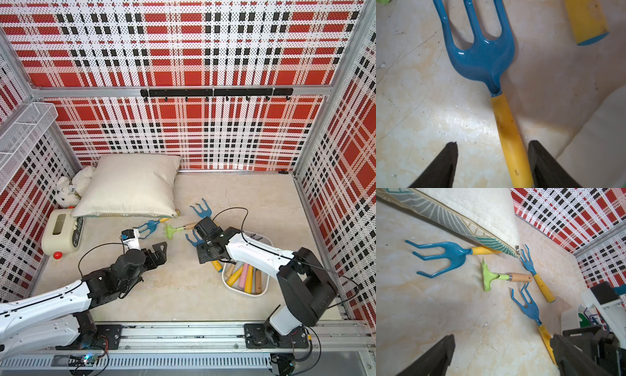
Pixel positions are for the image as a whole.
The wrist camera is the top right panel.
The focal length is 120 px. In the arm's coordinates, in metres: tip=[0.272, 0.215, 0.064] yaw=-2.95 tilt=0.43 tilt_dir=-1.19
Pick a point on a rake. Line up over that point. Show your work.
Rake: pixel (482, 56)
Where the gripper would land: (495, 124)
Gap right in the picture ≈ -0.014 m
Gap up in the picture ≈ 0.076 m
Picture right, in the arm's axes = (cos(yaw), sin(yaw)) = (cos(-2.95), sin(-2.95)) = (-0.982, -0.190)
Picture up, in the arm's axes = (-sin(yaw), cos(yaw)) = (0.190, -0.982)
Move = gap right * picture right + gap up * picture up = -0.014 * (-0.982, -0.190) + 0.076 * (0.190, -0.982) = (0.028, -0.072) m
Target = tip + move = (0.272, 0.215) + (0.028, -0.072) = (0.300, 0.143) m
Length of the move = sqrt(0.028^2 + (-0.072)^2) = 0.077 m
Lined up to begin with (within 0.02 m)? 0.077 >= 0.02, so no
